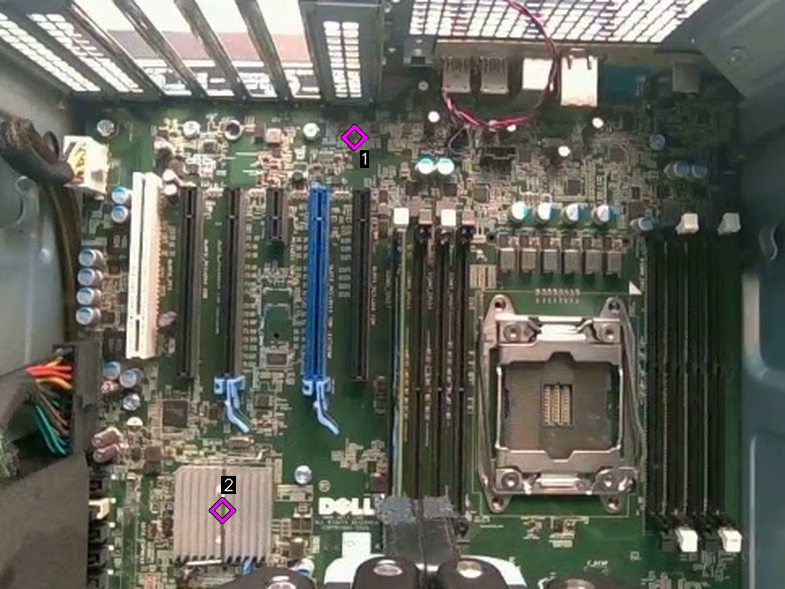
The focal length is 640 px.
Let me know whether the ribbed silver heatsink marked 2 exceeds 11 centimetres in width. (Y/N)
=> N.
